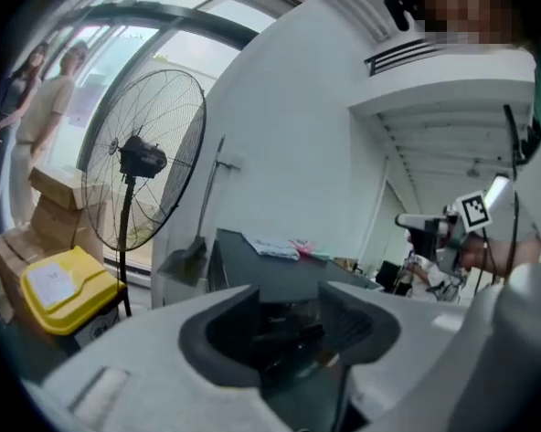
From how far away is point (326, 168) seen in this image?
1176 millimetres

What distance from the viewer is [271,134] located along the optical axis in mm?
910

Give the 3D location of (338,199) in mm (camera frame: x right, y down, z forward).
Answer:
(709, -175, 1331)

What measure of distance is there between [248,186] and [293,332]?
0.847 meters

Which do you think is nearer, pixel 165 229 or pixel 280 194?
pixel 165 229

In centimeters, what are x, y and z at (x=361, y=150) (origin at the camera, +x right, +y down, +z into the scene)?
(105.7, -78.8, 133.5)

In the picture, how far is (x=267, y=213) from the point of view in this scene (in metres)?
1.038

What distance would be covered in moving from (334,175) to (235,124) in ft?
3.248

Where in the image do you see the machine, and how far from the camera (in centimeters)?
(261,264), 42.6 centimeters

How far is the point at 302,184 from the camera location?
110.3 centimetres

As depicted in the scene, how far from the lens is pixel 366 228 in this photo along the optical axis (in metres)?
1.744

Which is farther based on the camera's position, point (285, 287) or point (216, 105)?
point (216, 105)

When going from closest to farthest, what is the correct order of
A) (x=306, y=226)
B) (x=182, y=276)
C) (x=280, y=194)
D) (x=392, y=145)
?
(x=182, y=276), (x=280, y=194), (x=306, y=226), (x=392, y=145)

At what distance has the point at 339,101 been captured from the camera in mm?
1061

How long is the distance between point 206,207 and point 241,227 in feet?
0.906

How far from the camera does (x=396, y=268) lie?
77.54 inches

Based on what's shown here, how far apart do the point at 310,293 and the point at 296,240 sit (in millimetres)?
413

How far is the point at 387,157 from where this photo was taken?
163.0 centimetres
